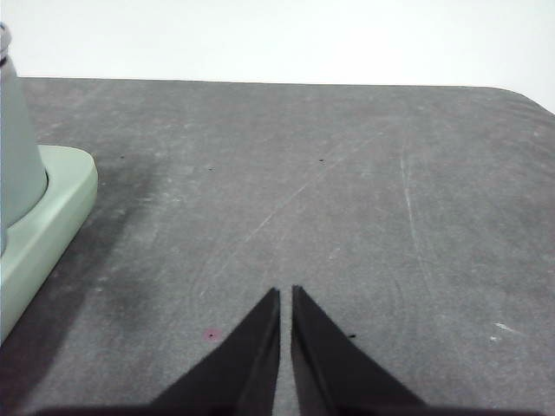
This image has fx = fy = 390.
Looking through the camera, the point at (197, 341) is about 24.3 centimeters away.
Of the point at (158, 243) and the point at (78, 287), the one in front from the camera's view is the point at (78, 287).
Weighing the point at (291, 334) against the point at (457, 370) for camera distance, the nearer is the point at (291, 334).
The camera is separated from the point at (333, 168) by 43.1 centimeters.
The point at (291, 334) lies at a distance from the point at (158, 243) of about 23.1 centimeters.
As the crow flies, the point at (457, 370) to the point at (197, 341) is 15.6 centimeters.
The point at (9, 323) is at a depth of 21.6 centimeters.
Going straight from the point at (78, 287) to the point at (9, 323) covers 6.1 centimeters.
